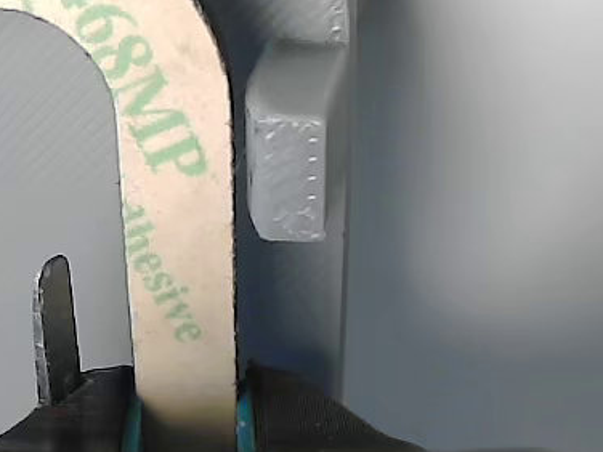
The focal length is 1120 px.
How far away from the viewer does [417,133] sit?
0.528 feet

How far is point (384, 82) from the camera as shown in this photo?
15.8 centimetres

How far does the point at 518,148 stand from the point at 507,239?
16 millimetres

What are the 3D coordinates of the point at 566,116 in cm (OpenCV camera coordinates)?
(3.9, -1.6, 15.6)

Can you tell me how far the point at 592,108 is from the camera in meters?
0.155

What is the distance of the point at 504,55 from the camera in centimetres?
15.3

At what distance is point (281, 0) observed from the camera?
4.36 inches

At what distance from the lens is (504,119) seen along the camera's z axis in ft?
0.518

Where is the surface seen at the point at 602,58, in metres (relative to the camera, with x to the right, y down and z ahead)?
(0.043, -0.024, 0.151)

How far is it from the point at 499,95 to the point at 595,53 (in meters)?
0.016

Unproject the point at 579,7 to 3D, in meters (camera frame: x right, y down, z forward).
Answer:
(0.039, -0.030, 0.148)

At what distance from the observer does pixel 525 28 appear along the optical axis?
0.495 feet

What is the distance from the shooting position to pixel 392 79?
0.157 metres

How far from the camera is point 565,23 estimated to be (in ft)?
0.490
